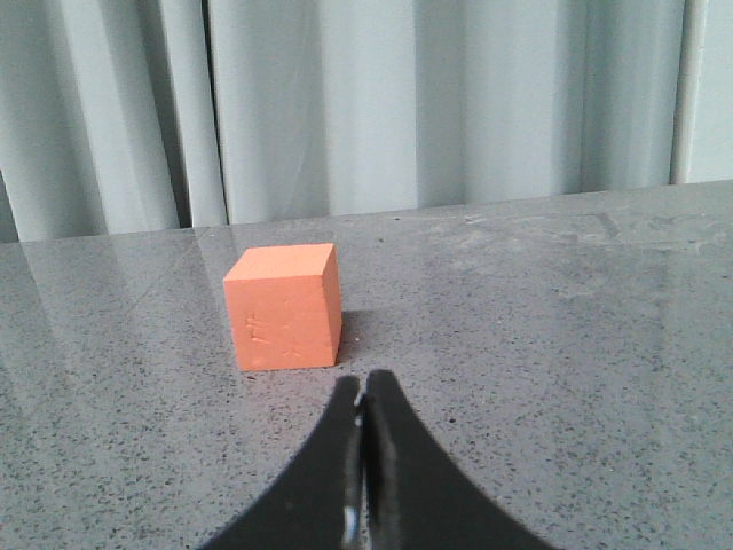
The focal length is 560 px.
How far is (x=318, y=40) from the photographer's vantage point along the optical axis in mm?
618

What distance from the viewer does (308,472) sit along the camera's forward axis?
78mm

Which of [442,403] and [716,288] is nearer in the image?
[442,403]

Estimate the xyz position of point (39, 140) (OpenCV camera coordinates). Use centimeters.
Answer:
(-37.6, -14.1, 66.3)

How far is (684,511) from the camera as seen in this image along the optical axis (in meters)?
0.220

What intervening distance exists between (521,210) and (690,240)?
0.178 m

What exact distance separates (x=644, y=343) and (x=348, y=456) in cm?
30.9

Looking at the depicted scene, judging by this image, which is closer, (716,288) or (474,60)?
(716,288)

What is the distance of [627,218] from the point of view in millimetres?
563

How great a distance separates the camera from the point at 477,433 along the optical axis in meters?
0.275

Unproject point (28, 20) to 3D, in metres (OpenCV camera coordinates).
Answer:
(-0.362, -0.261, 0.614)

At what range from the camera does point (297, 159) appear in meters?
0.665

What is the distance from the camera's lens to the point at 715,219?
538 mm

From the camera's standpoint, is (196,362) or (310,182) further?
(310,182)

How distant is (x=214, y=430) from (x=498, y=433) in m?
0.145

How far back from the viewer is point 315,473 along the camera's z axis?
7.8cm

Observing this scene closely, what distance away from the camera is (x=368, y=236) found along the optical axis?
1.942 feet

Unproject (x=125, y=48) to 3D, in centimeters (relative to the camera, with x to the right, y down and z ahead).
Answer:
(-25.7, -23.1, 61.7)

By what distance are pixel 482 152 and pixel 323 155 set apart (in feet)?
0.615

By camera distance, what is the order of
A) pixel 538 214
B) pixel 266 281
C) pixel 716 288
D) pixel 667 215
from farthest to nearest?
pixel 538 214 → pixel 667 215 → pixel 716 288 → pixel 266 281

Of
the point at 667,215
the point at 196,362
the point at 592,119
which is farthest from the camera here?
the point at 592,119

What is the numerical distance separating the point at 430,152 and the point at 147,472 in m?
0.485

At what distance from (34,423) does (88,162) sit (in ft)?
1.425
